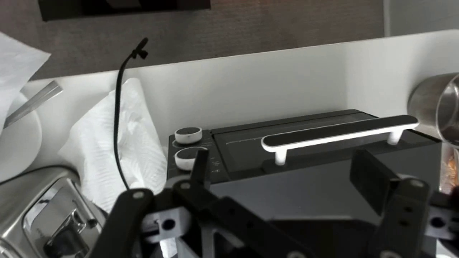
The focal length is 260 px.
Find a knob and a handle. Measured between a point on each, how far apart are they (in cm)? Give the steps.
Knob: pixel (188, 134), depth ~ 40.2 cm
Handle: pixel (279, 142), depth ~ 30.8 cm
Offset in the image plane ~ 12.2 cm
Depth offset = 40.2 - 30.8 = 9.4 cm
Distance = sqrt(offset in the image plane**2 + depth offset**2) = sqrt(12.2**2 + 9.4**2) = 15.4 cm
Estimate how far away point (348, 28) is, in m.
1.372
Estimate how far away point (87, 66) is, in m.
1.148
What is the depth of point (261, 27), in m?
1.267
